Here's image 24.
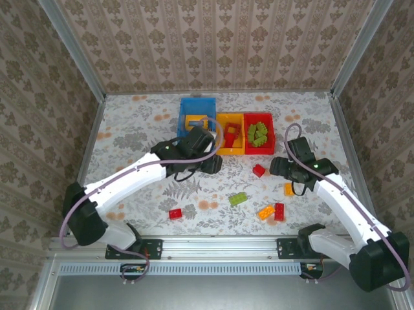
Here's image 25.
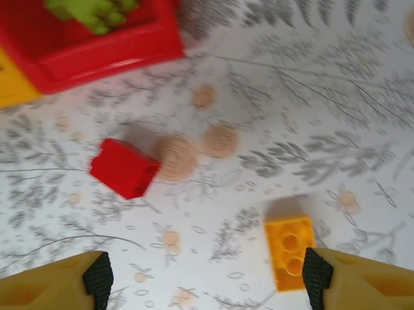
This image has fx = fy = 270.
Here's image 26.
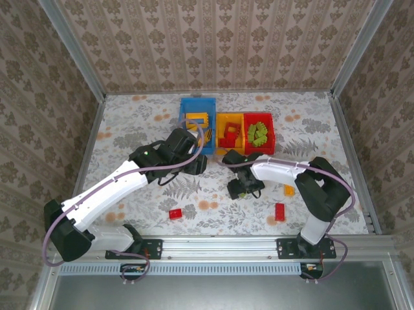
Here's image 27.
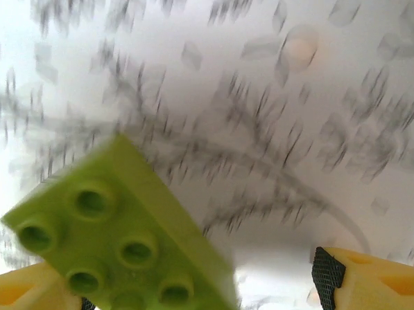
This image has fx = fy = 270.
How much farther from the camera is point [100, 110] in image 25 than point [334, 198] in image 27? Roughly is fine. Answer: 15 cm.
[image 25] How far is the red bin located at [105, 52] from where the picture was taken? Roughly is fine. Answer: 19 cm.
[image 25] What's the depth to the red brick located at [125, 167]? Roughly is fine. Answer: 20 cm.
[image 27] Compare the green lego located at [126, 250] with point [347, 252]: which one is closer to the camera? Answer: The green lego located at [126, 250].
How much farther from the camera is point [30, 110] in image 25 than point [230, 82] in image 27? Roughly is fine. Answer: 17 cm.
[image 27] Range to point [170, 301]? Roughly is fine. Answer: 7 cm.
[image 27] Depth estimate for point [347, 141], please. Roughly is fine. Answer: 8 cm.
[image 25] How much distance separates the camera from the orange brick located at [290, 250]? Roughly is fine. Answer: 18 cm.
